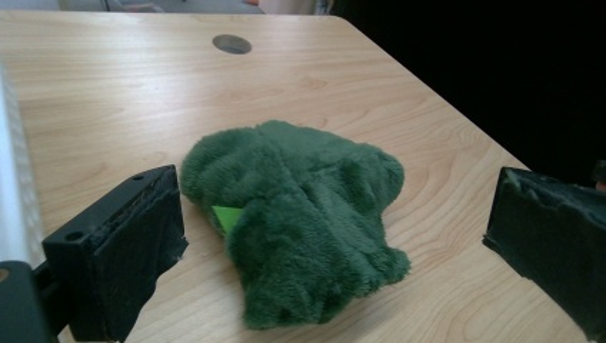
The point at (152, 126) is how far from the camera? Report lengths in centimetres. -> 26.3
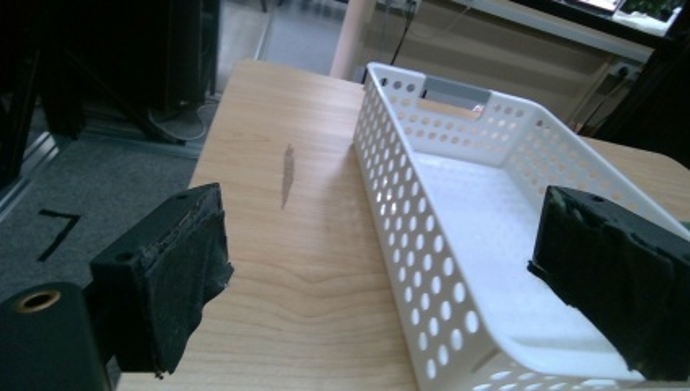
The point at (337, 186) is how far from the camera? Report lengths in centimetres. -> 31.2
